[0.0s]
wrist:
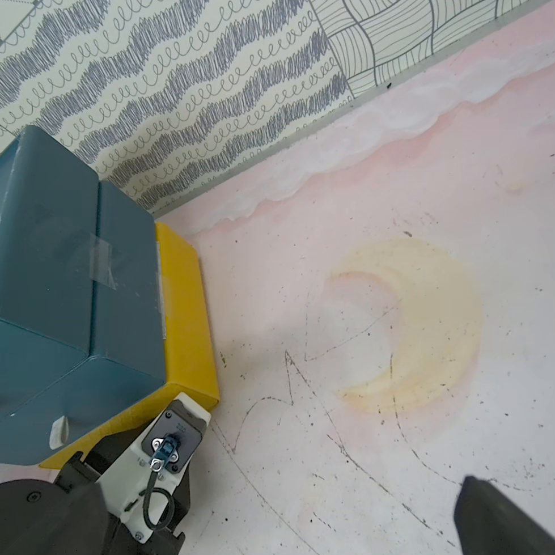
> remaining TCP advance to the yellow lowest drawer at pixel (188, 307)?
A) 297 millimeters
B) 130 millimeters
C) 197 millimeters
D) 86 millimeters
A
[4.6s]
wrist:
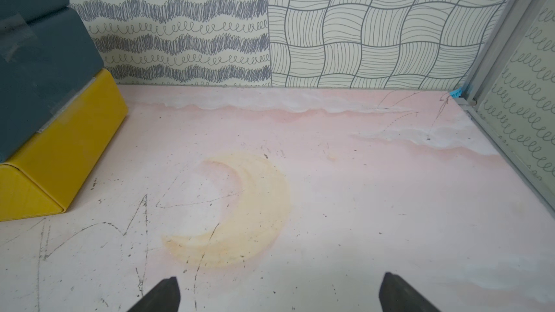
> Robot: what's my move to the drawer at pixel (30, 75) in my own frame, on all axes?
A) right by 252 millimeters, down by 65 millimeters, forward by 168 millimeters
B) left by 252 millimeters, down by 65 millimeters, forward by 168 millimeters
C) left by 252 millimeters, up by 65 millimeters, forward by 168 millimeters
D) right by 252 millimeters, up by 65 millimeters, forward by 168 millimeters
C
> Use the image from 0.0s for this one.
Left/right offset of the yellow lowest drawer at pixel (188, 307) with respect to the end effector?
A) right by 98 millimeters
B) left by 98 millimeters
B
